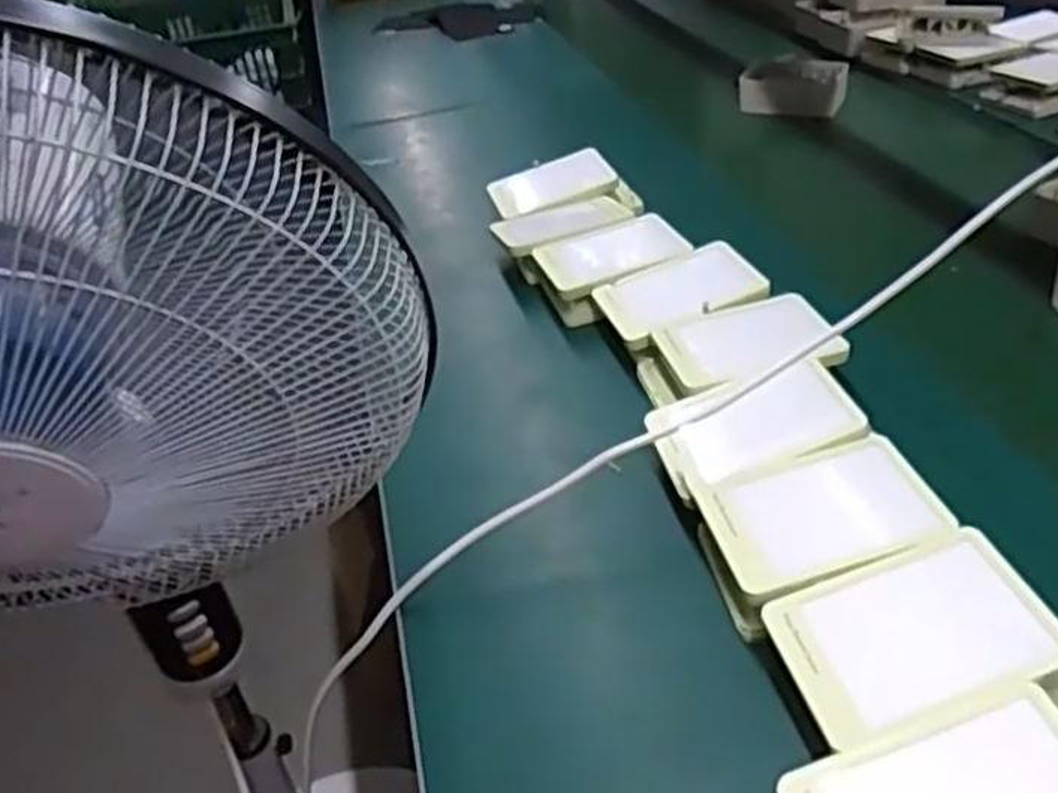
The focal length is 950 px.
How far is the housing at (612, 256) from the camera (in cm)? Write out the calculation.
Endpoints: (545, 284), (686, 239)
True size ≈ 14.1 cm
Size in the image = √((686 − 545)² + (284 − 239)²) = 148 px
Distance from the camera = focal length × true size / size in the image = 950 × 14.1 / 148 = 90.5 cm
